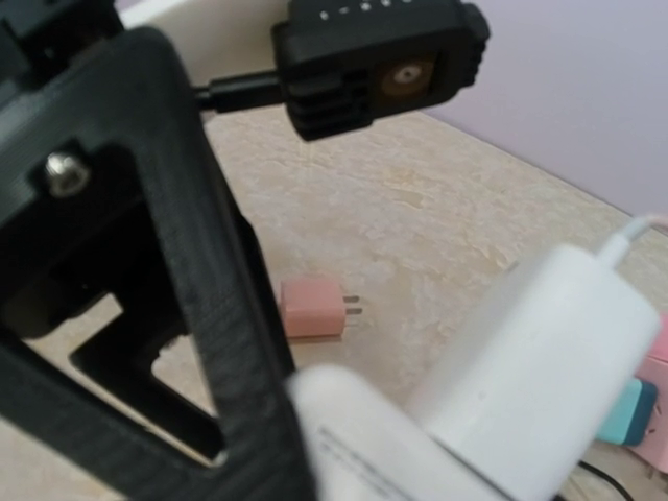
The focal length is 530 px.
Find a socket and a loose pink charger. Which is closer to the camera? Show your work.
Socket: pixel (376, 438), depth ~ 7.5 cm
Loose pink charger: pixel (311, 308), depth ~ 36.4 cm
Compare the depths: 7.5 < 36.4
Closer: socket
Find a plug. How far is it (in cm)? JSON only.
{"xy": [543, 365], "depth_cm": 8.1}
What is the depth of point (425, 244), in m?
0.478
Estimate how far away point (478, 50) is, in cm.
12.9
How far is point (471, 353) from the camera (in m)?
0.089
